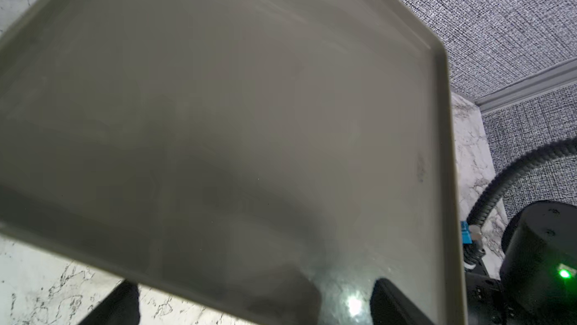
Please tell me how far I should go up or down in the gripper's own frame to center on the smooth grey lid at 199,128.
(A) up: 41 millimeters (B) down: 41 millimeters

A

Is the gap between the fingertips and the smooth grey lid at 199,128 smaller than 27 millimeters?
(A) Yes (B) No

B

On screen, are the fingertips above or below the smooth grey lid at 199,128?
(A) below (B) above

A

